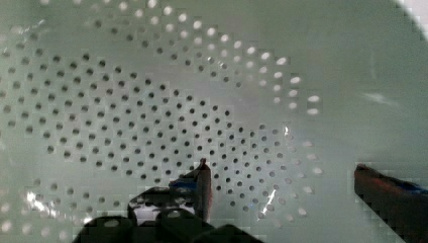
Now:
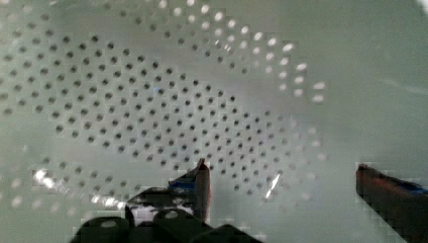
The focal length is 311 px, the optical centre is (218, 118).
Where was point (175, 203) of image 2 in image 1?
on the gripper
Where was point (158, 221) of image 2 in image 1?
on the gripper
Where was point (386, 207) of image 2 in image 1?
on the gripper
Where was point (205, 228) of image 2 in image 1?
on the gripper
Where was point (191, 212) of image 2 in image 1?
on the gripper
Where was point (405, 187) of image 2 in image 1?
on the gripper
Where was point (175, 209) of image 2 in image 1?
on the gripper
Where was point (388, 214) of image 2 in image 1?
on the gripper
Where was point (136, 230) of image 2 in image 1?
on the gripper
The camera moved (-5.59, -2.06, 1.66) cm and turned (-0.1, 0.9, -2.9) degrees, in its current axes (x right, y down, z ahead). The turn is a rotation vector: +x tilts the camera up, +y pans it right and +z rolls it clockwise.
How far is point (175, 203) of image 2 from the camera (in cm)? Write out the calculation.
Same point in image 1: it moves with the camera, so can't triangulate
Depth ~ 11.4 cm
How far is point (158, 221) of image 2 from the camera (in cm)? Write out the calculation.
Same point in image 1: it moves with the camera, so can't triangulate
Depth ~ 10.1 cm
